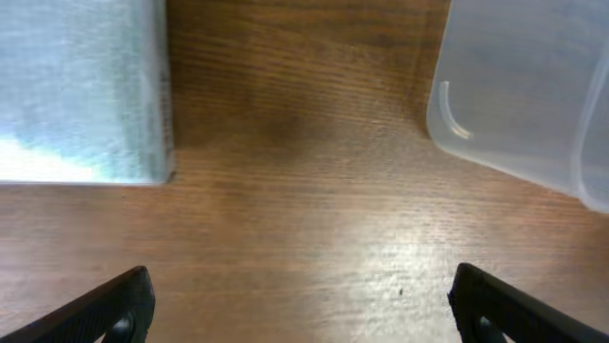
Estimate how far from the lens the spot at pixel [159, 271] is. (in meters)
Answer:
0.125 m
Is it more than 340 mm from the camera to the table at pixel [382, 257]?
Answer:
no
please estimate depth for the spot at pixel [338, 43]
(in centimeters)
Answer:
12.0 cm
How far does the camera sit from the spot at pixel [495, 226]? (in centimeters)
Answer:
16.4 cm
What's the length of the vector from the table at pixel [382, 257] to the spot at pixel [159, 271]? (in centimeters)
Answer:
10.0 cm
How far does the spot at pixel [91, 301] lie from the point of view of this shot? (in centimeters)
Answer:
7.0 cm
